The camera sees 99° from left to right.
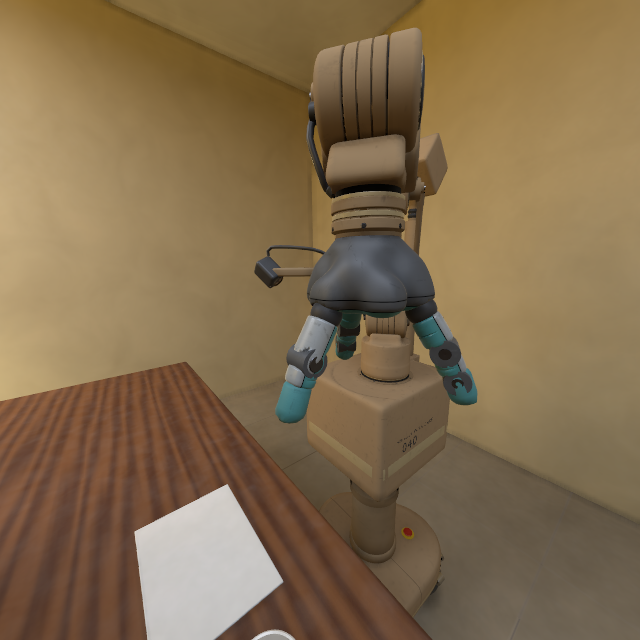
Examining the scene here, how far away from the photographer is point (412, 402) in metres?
0.737

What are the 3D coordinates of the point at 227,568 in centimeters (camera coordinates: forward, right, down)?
(50.0, -17.1, 46.0)

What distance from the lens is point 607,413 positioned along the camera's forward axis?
54.14 inches

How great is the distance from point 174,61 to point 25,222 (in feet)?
5.162

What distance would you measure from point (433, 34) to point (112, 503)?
2.854 metres

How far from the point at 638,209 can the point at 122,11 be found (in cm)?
324.1

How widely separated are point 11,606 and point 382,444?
732 mm

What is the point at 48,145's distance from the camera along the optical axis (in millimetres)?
1706

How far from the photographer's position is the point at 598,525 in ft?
4.394

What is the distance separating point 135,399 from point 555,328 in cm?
213.4

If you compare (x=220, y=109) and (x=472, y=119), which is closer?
(x=472, y=119)

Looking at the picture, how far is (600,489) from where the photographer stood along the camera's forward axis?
1437mm

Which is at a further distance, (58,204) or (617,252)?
(58,204)

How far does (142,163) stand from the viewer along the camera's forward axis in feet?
6.596

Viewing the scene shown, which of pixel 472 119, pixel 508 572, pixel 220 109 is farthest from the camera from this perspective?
pixel 220 109

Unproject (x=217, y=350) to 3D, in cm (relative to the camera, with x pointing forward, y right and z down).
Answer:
(257.4, -97.8, 29.1)

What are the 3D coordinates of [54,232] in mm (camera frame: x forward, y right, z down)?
(1780, -1751, -577)

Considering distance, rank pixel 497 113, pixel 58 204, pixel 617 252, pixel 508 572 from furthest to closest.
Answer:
pixel 58 204
pixel 497 113
pixel 617 252
pixel 508 572

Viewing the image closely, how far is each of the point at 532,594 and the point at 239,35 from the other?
3690 millimetres

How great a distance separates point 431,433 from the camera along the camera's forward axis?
2.744ft

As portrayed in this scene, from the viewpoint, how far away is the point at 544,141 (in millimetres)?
1419

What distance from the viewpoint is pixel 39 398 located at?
3.847ft

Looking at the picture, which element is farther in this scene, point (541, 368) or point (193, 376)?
point (541, 368)
